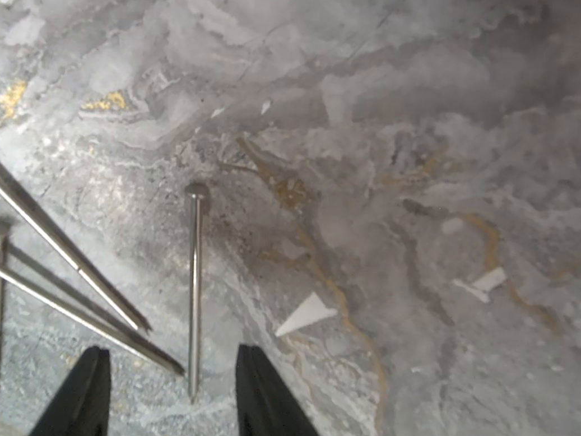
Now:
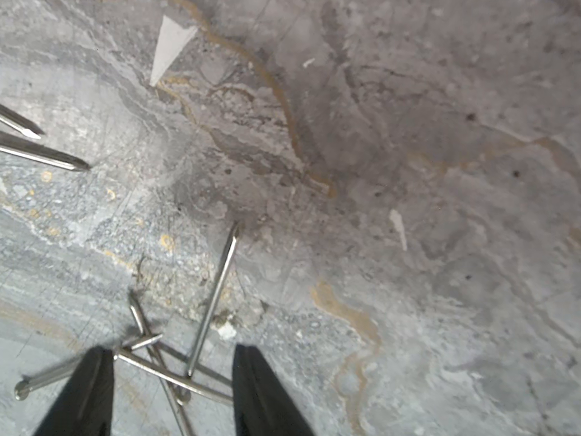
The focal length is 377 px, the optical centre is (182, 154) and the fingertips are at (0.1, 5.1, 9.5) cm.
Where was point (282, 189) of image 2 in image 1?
out of view
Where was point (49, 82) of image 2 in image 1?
[179, 296]
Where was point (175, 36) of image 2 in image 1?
[315, 310]
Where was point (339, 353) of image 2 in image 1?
out of view
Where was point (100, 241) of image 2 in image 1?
[163, 428]
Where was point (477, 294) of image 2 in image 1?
out of view
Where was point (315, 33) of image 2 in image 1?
[432, 352]
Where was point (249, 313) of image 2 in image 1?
out of view
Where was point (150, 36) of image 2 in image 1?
[294, 301]
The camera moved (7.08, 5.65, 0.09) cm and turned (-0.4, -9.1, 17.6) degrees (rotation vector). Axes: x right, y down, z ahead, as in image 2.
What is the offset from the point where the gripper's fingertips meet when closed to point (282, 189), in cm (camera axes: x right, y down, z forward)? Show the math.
Same point in image 1: out of view, so can't triangulate
Depth ≈ 11.4 cm
Right of the camera = (x - centre x) * depth / focal length = (282 - 182) * 11.4 / 377 = 3.0 cm
Down from the camera = (y - centre y) * depth / focal length = (189 - 154) * 11.4 / 377 = 1.1 cm
From the fingertips = (right, down, depth) - fingertips = (3.0, 1.1, 11.4) - (0.1, 5.1, 9.5) = (2.9, -4.0, 1.9) cm
Between the fingers? no
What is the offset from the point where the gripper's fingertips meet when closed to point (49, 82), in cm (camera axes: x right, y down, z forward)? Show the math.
Same point in image 1: (179, 296)
Lens distortion: small
Without the rotation = (179, 296) rotated by (0.4, 9.1, -17.6) degrees = (282, 281)
Parallax in x = 282 - 49 = 233 px
Pixels from centre = 282 - 182 = 100 px
Depth = (focal length * move right - pixels from centre * move ahead) / parallax = (377 * 7.08 - 100 * 0.09) / 233 = (2669.16 - 9) / 233 = 2660.16 / 233 = 11.4 cm
Right of the camera ≈ -4.0 cm
Down from the camera ≈ -2.0 cm
From the fingertips = (right, down, depth) - fingertips = (-4.0, -2.0, 11.4) - (0.1, 5.1, 9.5) = (-4.1, -7.1, 1.9) cm
Between the fingers? no
